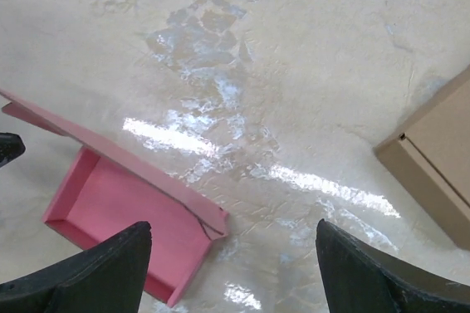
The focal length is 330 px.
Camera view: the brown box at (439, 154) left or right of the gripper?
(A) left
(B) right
B
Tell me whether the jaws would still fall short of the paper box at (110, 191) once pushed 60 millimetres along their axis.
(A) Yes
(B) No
A
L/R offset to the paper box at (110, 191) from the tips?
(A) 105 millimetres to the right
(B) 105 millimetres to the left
B
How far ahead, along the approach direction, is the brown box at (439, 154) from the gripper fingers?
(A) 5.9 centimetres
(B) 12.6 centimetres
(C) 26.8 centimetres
A
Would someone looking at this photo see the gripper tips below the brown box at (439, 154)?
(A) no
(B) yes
B
